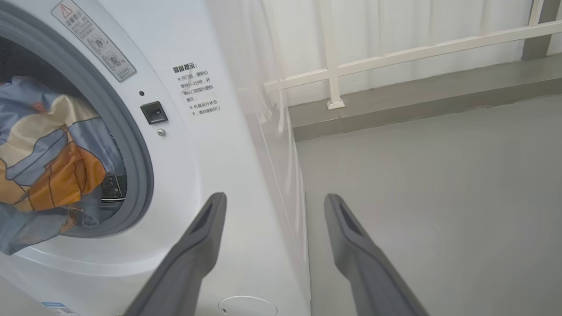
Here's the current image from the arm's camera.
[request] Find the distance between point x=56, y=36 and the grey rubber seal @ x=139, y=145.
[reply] 4.8 inches.
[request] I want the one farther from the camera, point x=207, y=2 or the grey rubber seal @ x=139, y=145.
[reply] The grey rubber seal @ x=139, y=145.
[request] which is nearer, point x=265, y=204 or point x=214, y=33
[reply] Point x=214, y=33.
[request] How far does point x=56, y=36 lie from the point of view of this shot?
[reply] 8.0 inches.
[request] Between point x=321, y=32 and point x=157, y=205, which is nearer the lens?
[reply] Point x=157, y=205.
